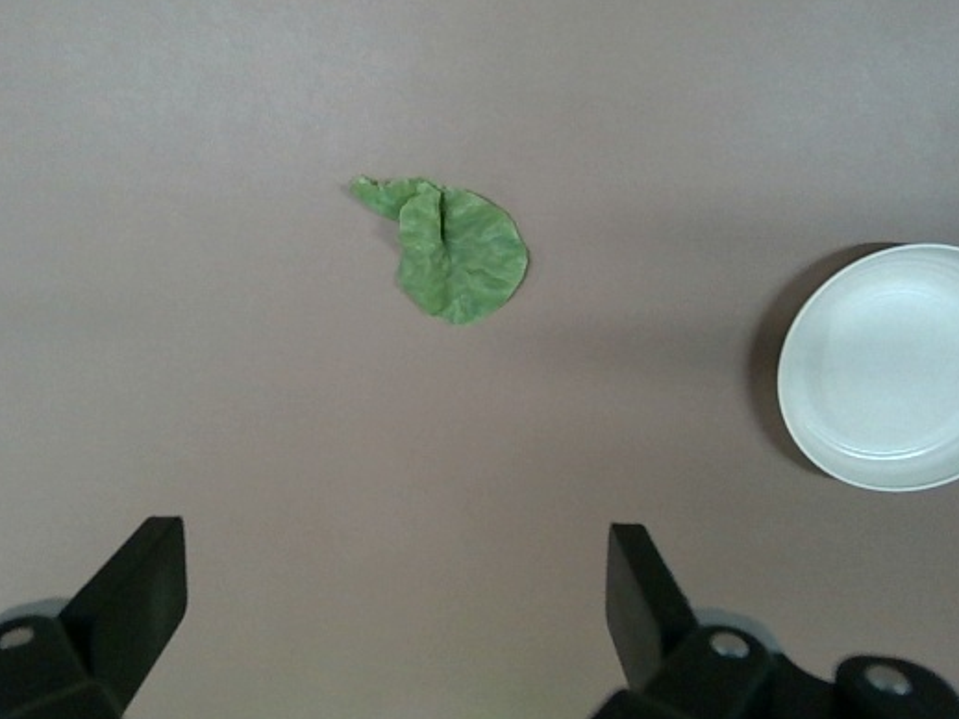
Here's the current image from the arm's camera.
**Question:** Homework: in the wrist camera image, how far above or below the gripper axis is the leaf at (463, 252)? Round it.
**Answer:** 2 inches up

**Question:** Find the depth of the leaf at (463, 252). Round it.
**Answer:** 22 inches

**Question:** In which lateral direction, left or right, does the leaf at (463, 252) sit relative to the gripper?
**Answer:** Right

